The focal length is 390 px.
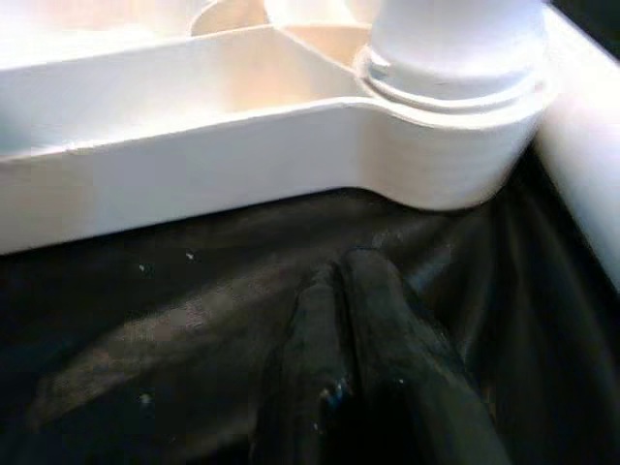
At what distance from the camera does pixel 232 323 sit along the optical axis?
0.12 metres

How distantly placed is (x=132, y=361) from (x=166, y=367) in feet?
0.03

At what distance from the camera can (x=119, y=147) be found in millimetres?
109

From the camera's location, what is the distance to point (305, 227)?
0.462 feet

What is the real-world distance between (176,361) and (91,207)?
5.8 cm

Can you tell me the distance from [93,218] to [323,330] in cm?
10.6

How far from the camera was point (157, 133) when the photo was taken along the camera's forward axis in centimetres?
10.9

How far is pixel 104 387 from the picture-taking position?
4.37 inches

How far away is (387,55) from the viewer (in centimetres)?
12.4

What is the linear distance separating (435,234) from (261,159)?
0.219 feet

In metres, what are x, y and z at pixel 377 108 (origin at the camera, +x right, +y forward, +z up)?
(0.021, 0.121, 0.037)

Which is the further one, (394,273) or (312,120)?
(312,120)

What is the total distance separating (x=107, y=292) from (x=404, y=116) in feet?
0.37

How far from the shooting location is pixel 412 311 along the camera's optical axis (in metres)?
0.06

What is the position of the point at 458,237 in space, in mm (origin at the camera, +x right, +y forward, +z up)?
(54, 142, -4)

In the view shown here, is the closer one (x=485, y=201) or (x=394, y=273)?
(x=394, y=273)

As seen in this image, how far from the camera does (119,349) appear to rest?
0.383 ft

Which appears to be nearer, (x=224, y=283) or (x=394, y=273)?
(x=394, y=273)

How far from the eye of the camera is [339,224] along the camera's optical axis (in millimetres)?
141

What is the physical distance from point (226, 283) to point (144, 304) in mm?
27

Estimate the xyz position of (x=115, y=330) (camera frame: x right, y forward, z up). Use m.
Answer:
(-0.060, 0.121, -0.032)
